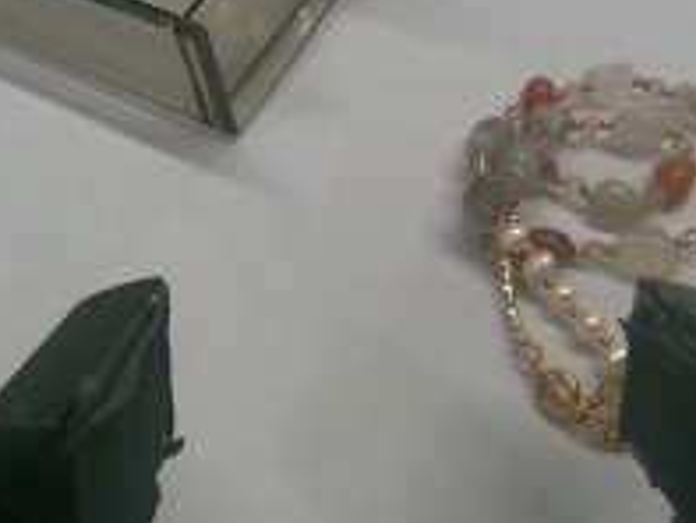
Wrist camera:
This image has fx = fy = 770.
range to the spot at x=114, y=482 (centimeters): 7
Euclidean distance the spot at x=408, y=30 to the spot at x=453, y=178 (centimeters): 4
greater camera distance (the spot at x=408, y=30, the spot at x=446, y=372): spot at x=408, y=30
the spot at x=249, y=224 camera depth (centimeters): 15
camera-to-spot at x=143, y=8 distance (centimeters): 14
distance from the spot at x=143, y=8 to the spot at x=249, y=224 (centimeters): 4
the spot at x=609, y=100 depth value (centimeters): 16
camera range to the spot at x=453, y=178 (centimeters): 15
